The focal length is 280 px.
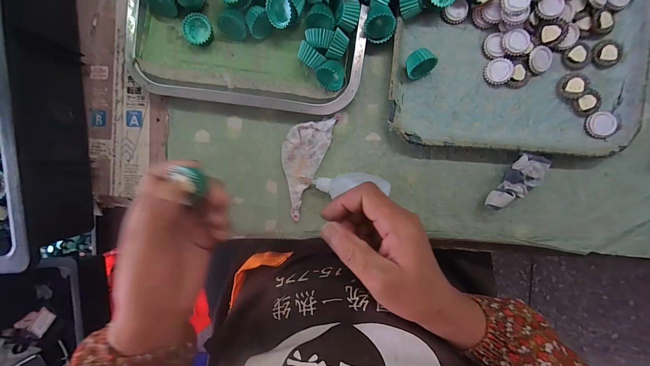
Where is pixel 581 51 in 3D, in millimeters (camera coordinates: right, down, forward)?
(276, -141, 299)

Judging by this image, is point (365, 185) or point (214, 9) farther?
point (214, 9)

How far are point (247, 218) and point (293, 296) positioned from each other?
105 mm

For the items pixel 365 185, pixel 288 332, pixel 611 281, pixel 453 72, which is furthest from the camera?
pixel 611 281

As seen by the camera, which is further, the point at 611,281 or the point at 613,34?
the point at 611,281

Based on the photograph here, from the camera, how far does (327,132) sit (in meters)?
0.32

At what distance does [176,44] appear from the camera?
0.33 meters

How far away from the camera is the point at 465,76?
1.026 ft

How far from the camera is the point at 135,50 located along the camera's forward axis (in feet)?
1.02

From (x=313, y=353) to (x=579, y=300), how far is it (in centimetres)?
130.6

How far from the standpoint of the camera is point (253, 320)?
0.31 m

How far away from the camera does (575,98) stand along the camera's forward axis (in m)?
0.30

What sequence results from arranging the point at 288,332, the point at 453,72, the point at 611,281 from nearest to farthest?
the point at 288,332 → the point at 453,72 → the point at 611,281

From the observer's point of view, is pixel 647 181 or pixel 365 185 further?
pixel 647 181

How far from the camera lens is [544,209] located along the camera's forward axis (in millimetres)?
317

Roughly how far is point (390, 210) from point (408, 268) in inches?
1.81

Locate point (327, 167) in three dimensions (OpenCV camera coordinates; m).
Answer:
(0.003, -0.018, 0.327)

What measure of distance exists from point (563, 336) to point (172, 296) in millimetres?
1399

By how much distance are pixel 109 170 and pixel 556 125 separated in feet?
1.72

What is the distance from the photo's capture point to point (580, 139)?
0.995ft

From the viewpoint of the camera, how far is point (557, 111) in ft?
1.01

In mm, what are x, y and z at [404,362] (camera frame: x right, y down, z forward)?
(64, 145, 225)

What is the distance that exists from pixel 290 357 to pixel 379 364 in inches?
2.97
